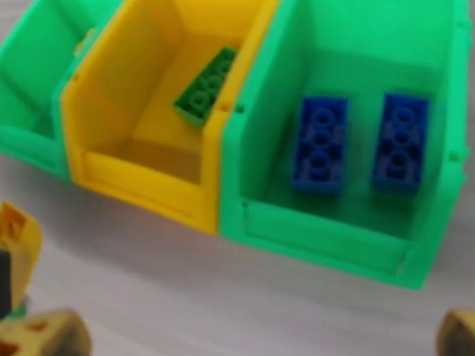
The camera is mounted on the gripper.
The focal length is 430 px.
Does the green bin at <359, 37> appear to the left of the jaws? No.
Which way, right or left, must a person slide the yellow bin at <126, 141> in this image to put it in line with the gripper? Right.
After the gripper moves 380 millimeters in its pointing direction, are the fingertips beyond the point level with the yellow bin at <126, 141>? Yes.
